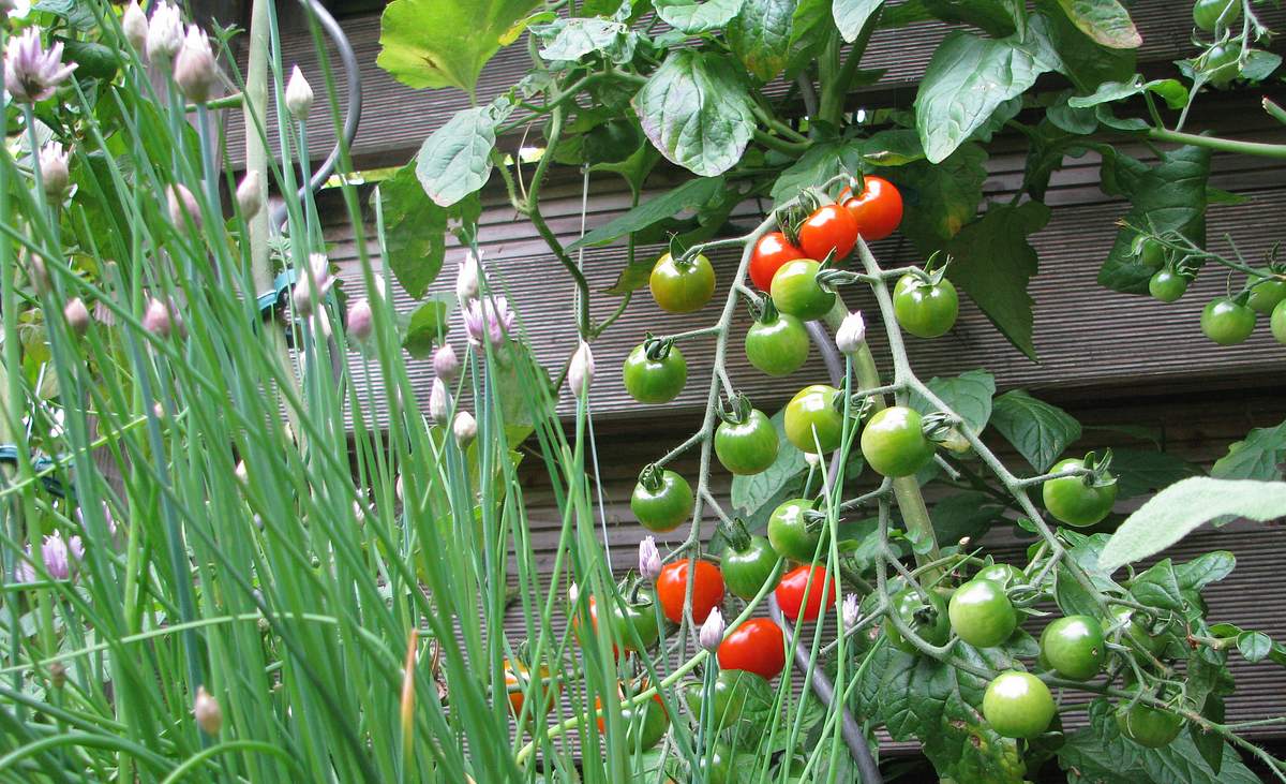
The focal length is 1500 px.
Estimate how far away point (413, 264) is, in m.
0.739
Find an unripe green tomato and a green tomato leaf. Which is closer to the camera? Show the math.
Unripe green tomato: at (1076, 497), depth ≈ 52.5 cm
Green tomato leaf: at (1001, 267), depth ≈ 71.3 cm
Depths: 52.5 < 71.3
Answer: unripe green tomato
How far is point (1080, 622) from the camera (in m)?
0.500
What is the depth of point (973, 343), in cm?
74.6
